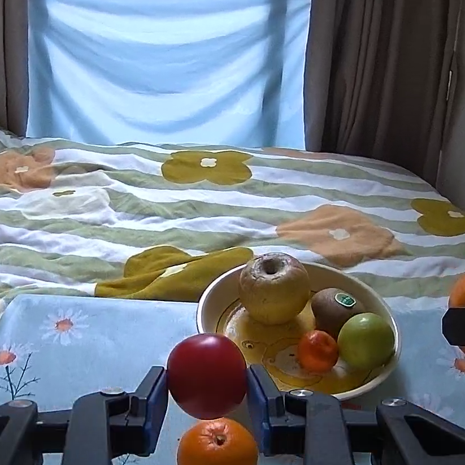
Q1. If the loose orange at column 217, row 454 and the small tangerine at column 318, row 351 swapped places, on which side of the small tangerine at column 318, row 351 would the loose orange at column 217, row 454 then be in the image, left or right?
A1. Right.

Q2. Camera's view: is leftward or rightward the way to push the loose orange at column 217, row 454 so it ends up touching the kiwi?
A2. Rightward.

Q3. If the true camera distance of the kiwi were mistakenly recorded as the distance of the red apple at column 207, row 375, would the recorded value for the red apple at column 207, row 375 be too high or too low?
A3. Too high.

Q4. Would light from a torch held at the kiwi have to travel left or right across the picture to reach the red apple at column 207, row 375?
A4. Left.

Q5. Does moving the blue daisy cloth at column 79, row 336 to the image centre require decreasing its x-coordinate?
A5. No.

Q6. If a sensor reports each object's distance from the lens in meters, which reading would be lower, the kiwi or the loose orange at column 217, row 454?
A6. The loose orange.

